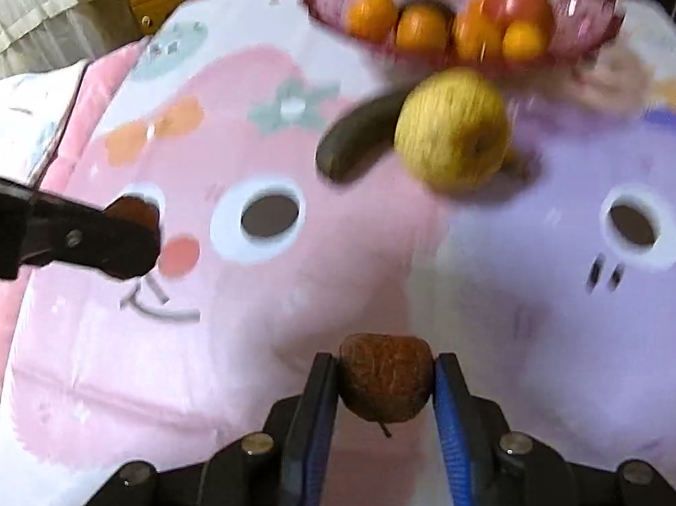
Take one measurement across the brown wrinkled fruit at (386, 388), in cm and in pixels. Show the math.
Real span ≈ 2.6 cm
Opposite edges: (386, 335), (386, 423)
Span in pixels = 423 - 335 = 88 px
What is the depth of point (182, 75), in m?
0.357
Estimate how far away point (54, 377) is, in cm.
21.8
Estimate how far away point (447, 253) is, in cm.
24.3
